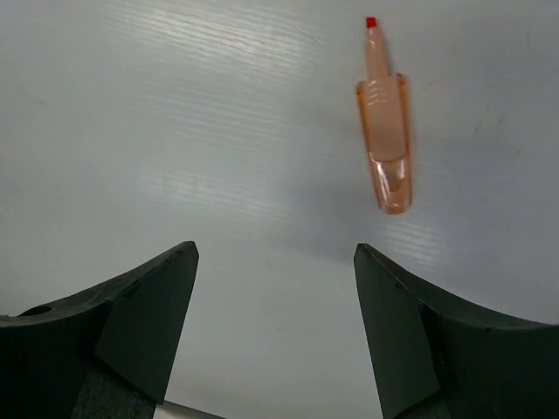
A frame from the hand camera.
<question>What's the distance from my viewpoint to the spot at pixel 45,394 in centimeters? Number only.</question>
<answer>6.2</answer>
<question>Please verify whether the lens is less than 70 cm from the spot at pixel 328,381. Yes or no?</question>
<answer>yes</answer>
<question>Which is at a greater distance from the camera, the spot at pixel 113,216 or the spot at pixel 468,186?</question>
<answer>spot at pixel 113,216</answer>
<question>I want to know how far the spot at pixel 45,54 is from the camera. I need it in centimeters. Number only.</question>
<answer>22.7</answer>
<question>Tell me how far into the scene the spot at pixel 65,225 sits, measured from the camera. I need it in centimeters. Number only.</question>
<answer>28.1</answer>
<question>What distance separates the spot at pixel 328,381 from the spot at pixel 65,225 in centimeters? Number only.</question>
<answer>25.9</answer>
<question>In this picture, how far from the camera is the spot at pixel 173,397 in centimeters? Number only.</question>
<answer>34.5</answer>
